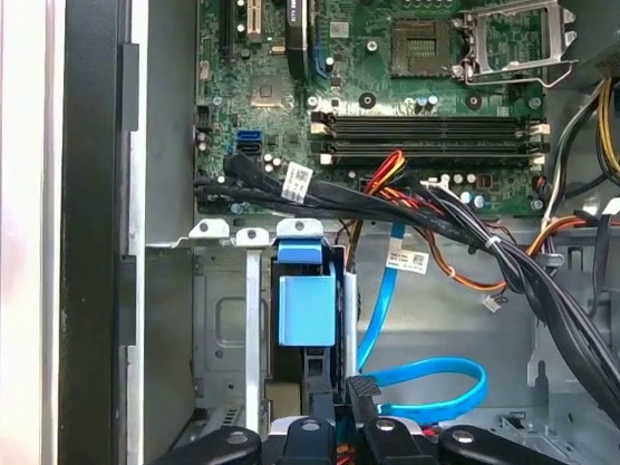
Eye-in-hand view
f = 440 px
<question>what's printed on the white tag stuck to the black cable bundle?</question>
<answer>It has a square, QR-style code printed on it.</answer>
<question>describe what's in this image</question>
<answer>It's a top-down view into an open metal computer case, with a green motherboard at the top, bundled black and coloured cables, a bright blue flat cable, and the black gripper at the bottom edge.</answer>
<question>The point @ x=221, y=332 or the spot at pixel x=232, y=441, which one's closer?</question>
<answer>spot at pixel x=232, y=441</answer>
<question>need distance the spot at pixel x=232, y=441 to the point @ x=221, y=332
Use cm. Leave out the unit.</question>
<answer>22.4</answer>
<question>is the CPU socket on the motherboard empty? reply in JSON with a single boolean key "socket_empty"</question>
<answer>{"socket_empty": true}</answer>
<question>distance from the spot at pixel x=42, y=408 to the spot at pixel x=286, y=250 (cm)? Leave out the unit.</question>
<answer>27.7</answer>
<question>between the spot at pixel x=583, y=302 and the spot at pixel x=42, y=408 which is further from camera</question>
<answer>spot at pixel x=42, y=408</answer>
